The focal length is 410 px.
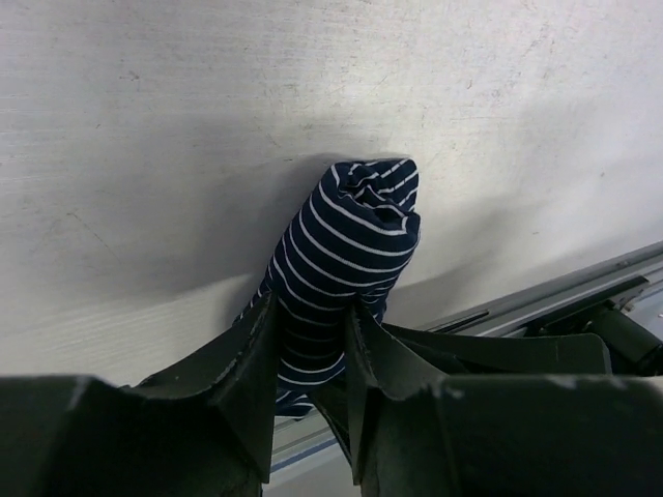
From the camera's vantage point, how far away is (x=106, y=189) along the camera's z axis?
11.8cm

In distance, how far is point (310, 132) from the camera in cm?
14.0

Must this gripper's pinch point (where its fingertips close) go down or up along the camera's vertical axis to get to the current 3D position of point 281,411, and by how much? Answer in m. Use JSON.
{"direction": "down", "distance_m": 0.049}

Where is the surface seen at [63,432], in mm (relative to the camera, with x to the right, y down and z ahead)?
(-21, 14, 32)

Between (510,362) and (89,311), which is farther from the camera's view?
(510,362)

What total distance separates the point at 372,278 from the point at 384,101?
6.4 centimetres

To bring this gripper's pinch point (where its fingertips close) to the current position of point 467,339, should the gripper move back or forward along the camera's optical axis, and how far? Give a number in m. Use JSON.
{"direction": "forward", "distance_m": 0.040}

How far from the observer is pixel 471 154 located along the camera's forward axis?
0.617 ft

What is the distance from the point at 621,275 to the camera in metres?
0.406

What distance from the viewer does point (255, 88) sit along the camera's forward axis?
0.122m

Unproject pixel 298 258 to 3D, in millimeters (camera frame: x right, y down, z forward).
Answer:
(-10, 2, 141)

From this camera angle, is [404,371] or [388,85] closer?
[404,371]

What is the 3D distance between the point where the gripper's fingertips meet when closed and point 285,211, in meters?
0.035

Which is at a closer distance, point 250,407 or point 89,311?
point 250,407

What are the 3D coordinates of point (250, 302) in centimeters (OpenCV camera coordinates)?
(-3.3, 2.1, 17.1)

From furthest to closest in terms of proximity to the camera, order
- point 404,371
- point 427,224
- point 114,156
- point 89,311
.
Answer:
point 427,224
point 89,311
point 114,156
point 404,371

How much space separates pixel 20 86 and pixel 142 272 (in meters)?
0.065

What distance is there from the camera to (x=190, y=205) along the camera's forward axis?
134 millimetres

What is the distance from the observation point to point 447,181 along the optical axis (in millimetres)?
191

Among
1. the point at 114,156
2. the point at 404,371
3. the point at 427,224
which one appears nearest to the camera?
the point at 404,371

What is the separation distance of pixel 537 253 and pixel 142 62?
267 millimetres

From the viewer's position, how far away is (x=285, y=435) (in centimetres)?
26.2

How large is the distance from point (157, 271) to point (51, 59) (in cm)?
7.1

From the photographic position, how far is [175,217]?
134 millimetres

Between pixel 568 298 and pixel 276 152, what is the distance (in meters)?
0.335

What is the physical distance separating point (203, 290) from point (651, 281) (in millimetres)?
526

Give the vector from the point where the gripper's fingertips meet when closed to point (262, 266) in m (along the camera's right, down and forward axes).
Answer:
(-0.022, -0.012, 0.016)
